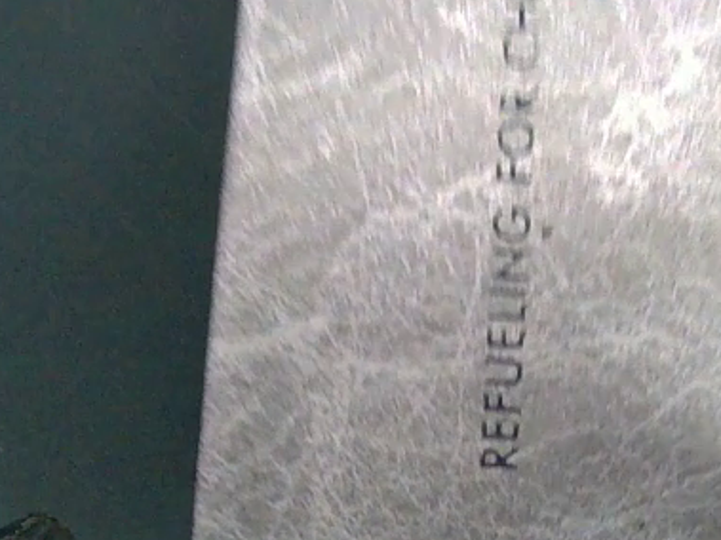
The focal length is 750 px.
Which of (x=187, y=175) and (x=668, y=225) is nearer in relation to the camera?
(x=668, y=225)

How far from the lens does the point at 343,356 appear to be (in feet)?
0.287

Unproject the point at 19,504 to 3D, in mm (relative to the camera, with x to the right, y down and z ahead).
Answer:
(-55, 38, 124)

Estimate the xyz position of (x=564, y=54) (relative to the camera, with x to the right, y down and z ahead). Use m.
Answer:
(0.025, -0.026, 0.089)

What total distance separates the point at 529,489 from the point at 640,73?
0.052 meters

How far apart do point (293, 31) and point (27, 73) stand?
0.197 feet

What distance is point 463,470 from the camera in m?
0.086

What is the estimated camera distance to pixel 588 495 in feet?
0.282

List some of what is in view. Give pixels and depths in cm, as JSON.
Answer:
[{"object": "beige case", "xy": [482, 219], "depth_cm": 8.8}]

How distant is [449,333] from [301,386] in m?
0.018

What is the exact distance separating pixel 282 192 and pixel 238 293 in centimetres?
1.3

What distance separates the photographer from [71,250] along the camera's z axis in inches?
4.95

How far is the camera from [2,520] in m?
0.124

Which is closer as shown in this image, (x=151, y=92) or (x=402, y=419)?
(x=402, y=419)

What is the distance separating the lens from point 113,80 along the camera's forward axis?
127mm

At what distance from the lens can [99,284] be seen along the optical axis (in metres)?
0.125

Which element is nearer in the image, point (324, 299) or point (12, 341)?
point (324, 299)

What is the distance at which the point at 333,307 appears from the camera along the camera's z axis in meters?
0.088
